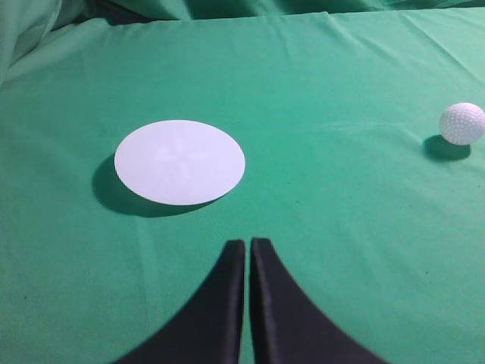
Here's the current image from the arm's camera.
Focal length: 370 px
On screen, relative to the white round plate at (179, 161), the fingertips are lower.
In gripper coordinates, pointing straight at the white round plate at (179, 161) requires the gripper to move down.
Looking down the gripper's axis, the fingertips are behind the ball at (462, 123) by 0.238 m.
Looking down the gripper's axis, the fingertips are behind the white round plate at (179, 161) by 0.224 m.
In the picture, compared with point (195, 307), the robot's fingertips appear higher.
